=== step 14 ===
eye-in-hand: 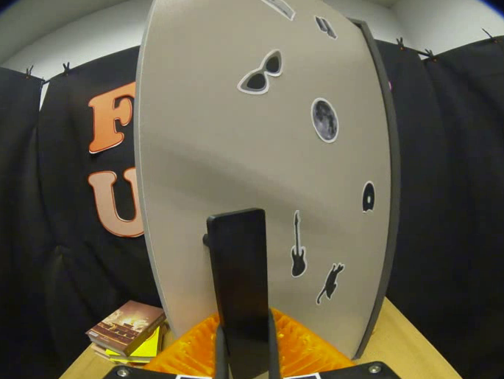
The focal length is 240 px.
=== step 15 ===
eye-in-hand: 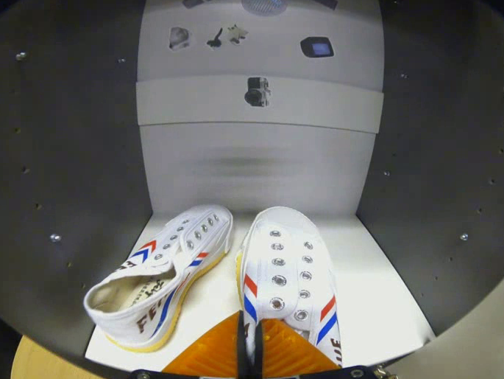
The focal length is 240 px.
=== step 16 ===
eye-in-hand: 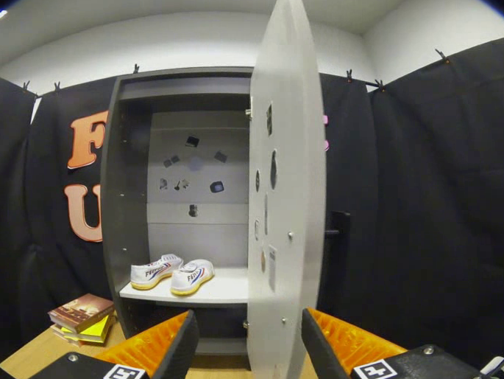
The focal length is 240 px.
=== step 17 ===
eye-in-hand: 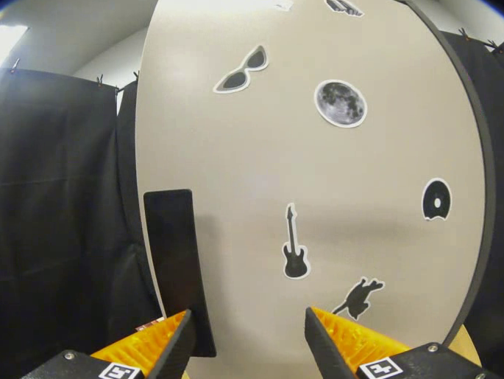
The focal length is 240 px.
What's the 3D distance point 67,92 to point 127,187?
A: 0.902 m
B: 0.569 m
B
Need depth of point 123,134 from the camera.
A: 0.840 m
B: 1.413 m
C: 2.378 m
A
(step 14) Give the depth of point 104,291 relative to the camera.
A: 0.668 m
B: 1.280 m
A
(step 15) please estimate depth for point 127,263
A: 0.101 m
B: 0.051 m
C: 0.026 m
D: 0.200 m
D
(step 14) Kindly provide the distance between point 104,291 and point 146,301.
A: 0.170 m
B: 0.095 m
A
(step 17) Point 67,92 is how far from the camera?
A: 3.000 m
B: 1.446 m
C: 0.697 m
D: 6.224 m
C
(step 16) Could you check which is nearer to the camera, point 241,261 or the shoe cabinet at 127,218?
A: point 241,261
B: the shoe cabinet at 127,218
B
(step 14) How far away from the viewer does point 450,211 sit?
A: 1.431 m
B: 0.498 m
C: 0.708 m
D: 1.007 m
C
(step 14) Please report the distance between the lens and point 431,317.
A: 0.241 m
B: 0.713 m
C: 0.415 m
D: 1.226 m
B
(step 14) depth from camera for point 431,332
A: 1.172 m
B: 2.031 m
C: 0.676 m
C
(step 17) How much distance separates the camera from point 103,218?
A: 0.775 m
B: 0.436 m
A
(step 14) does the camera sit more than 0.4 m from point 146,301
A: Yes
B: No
A
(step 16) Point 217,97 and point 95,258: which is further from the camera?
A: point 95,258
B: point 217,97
A
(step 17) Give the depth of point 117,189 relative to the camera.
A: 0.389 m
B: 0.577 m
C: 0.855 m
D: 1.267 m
C
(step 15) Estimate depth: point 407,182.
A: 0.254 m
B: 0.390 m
A
